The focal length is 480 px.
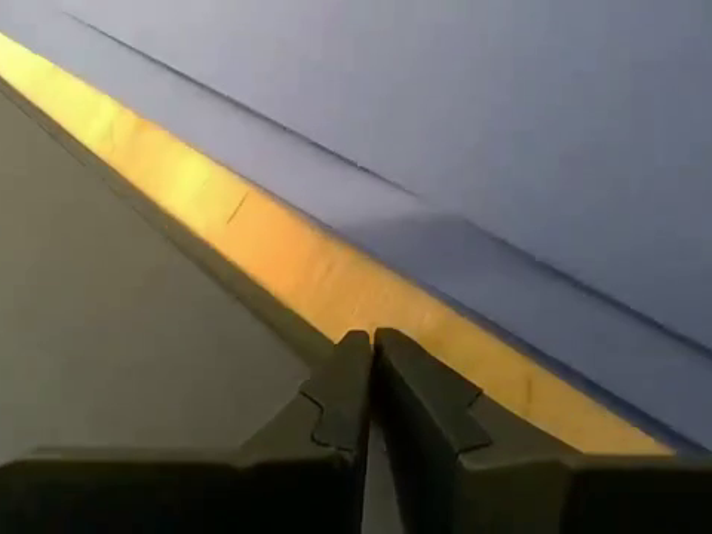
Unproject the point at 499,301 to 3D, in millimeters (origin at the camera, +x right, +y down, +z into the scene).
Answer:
(31, 8, 106)

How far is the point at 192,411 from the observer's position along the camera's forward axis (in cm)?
12.6

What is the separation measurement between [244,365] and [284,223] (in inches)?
1.50

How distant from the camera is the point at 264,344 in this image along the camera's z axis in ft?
0.396

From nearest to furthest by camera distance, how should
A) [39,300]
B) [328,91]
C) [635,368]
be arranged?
[635,368], [328,91], [39,300]

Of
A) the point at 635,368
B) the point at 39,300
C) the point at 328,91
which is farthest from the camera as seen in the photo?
the point at 39,300

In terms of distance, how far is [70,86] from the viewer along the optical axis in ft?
0.518

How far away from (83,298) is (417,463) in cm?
11.8

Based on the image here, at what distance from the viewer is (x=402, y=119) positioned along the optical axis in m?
0.118

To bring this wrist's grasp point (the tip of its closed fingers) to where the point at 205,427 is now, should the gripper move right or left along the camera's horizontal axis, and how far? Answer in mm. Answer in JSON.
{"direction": "left", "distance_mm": 43}

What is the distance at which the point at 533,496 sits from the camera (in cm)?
4.4

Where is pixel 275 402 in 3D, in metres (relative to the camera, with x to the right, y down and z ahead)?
(-0.020, 0.034, 0.117)

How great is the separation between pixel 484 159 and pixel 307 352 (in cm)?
6.1

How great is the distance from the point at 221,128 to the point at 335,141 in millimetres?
36

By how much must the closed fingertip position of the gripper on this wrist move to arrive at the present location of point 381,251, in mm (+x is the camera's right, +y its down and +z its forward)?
(3, -24, 5)

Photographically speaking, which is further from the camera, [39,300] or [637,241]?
[39,300]

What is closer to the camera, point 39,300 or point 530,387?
point 530,387

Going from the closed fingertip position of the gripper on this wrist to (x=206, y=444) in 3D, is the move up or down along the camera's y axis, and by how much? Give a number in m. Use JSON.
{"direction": "down", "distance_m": 0.026}

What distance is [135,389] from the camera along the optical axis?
0.133m

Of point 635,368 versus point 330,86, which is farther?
point 330,86

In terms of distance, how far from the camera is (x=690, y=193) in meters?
0.098

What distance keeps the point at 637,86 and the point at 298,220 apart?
0.080 metres

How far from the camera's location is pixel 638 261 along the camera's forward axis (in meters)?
0.099

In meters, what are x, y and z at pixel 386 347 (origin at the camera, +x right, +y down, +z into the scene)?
(0.006, 0.016, 0.095)

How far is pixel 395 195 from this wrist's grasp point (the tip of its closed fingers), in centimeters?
3.8

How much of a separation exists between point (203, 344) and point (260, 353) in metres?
0.018

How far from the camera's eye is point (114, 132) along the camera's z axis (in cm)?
14.9
